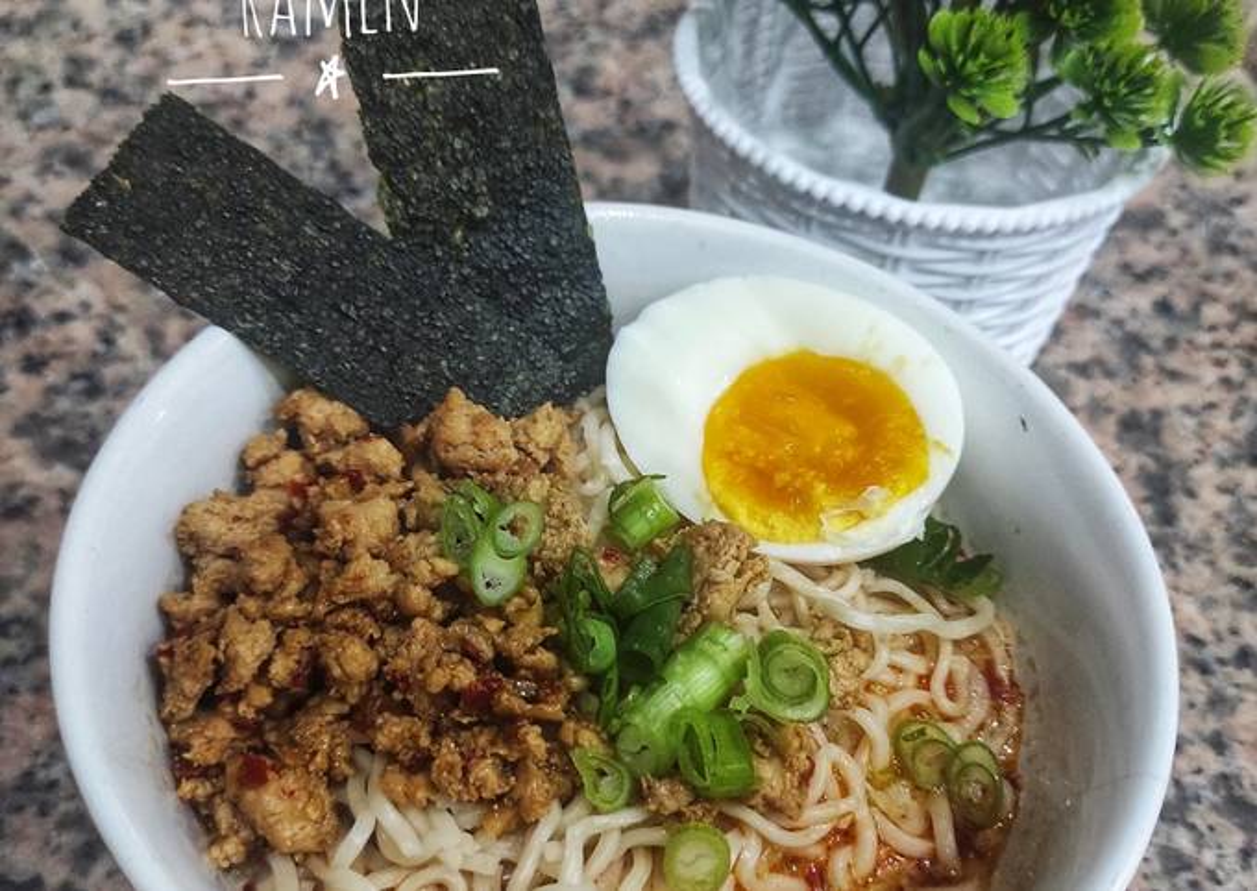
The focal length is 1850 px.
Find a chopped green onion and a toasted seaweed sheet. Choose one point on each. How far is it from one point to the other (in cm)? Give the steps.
Chopped green onion: pixel (677, 692), depth: about 25.7 cm
Toasted seaweed sheet: pixel (309, 278), depth: about 27.3 cm
Gap in the image plane: about 8.0 cm
Depth gap = 27.3 - 25.7 = 1.6 cm
Total distance = sqrt(gap in the image plane^2 + depth gap^2) = sqrt(8.0^2 + 1.6^2) = 8.2 cm
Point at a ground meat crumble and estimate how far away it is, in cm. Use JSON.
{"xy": [366, 627], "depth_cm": 25.9}
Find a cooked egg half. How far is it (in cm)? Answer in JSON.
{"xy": [788, 414], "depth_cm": 29.3}
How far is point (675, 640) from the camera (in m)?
0.26
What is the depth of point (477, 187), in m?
0.28
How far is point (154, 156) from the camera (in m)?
0.26
